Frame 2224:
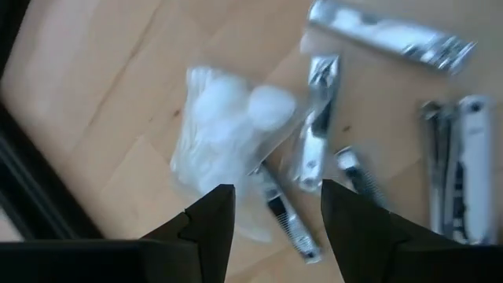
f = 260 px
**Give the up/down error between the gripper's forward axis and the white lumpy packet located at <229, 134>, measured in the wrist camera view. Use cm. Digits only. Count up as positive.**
0.7

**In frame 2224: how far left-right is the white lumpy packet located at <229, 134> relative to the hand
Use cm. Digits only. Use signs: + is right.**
-2.6

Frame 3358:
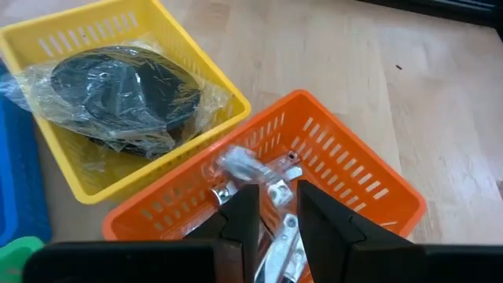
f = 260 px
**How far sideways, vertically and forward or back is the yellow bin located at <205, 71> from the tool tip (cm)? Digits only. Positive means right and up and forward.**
(-4.6, 4.2, 9.8)

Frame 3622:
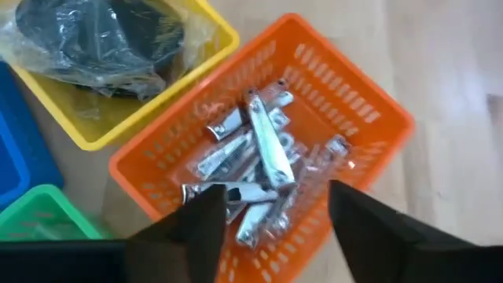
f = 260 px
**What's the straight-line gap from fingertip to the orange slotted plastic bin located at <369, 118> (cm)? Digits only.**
10.8

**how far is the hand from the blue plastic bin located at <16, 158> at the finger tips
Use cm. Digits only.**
13.1

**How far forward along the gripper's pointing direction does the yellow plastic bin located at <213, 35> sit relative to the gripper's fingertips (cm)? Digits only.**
8.2

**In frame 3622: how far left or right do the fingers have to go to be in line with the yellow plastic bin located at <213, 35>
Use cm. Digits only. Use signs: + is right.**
-3.7

